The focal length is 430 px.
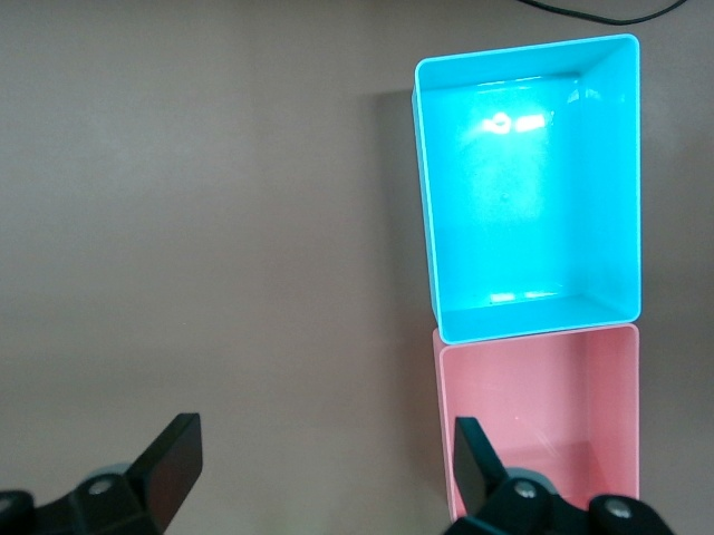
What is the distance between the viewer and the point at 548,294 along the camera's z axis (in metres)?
0.605

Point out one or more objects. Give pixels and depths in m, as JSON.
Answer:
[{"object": "blue bin", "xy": [424, 188], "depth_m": 0.523}, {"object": "pink bin", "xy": [537, 411], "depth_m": 0.634}]

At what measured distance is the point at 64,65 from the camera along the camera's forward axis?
0.543m

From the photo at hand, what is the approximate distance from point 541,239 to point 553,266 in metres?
0.044

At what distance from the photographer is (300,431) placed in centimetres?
63.3

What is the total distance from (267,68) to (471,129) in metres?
0.275

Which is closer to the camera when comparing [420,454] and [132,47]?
[132,47]

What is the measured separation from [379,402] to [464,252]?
249 millimetres

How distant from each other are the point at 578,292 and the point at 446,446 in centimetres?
28.4

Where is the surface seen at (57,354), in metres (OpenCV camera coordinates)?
(-0.428, 0.122, 0.606)

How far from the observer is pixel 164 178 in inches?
22.39

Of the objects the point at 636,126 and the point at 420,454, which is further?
the point at 420,454

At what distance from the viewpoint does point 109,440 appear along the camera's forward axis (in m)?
0.629

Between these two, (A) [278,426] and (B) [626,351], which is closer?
(B) [626,351]

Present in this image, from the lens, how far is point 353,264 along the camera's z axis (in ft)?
1.946

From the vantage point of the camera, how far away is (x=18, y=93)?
547 millimetres

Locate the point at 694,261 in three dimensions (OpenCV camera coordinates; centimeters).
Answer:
(46.9, -1.1, 59.9)

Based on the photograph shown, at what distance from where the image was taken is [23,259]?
583mm
